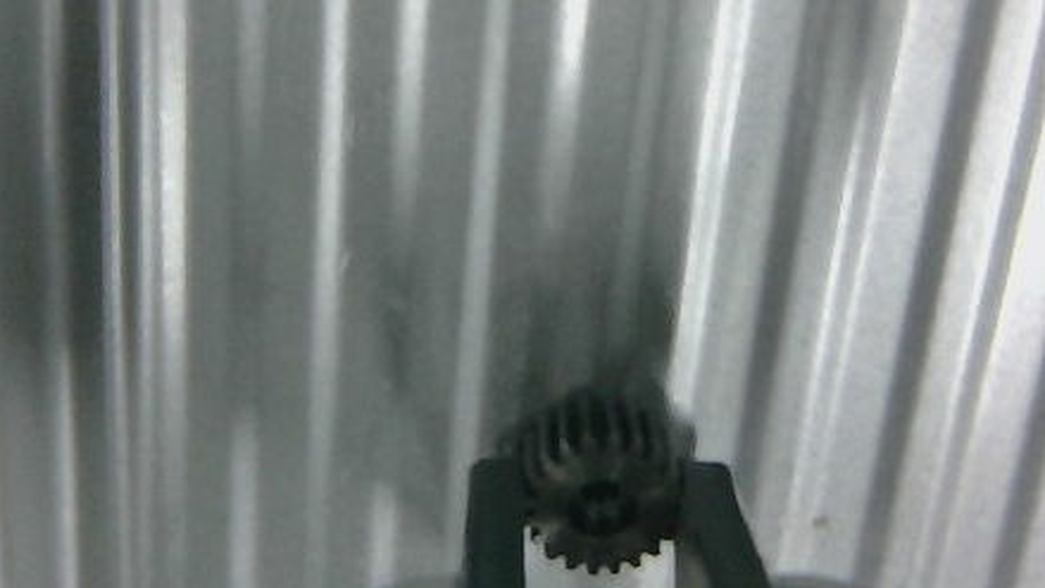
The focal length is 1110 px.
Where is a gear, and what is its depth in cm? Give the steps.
Position in the image: (598, 460)
Edges: (582, 391), (619, 566)
Apparent span = √((619 - 582)² + (566 - 391)²) = 179 px
True span ≈ 2.3 cm
Distance from the camera = focal length · true span / apparent span = 1110 · 2.3 / 179 = 14.3 cm
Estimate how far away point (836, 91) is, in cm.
14.4
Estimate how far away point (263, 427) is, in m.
0.16
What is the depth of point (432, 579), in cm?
16.3
